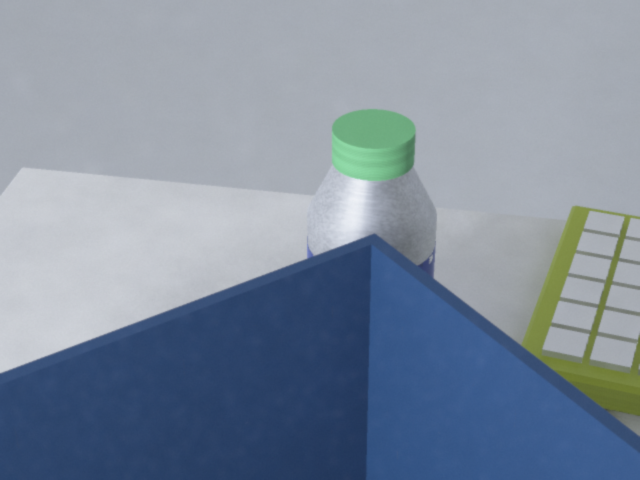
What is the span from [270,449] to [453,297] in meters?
0.084

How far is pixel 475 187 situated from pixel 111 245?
4.704 ft

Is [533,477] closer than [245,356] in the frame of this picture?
Yes

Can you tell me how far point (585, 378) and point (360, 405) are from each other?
121 mm

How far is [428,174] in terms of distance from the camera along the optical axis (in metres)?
2.037

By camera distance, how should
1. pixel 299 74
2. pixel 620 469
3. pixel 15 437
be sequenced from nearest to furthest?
pixel 620 469
pixel 15 437
pixel 299 74

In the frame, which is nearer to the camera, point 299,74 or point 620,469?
point 620,469

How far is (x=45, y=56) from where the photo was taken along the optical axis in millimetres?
2404

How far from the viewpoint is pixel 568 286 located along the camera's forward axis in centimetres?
55.4

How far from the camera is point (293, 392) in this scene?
0.406 meters

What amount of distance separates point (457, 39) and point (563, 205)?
0.611 meters

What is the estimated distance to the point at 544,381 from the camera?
0.341 meters

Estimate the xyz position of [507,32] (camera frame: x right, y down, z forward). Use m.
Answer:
(0.360, -0.398, 2.489)

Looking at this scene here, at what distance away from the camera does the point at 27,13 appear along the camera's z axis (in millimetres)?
2572

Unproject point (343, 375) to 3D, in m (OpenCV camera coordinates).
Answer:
(0.008, 0.043, 0.416)

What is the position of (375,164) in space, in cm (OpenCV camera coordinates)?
(1.9, -2.6, 45.5)

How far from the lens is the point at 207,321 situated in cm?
37.1

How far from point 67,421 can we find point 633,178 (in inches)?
69.46

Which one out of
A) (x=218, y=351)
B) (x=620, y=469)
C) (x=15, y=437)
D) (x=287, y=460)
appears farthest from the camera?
(x=287, y=460)

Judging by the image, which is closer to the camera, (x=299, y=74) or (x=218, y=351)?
(x=218, y=351)

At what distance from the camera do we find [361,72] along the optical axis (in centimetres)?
234.4

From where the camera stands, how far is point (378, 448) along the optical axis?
43.3cm

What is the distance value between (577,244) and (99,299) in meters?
0.216
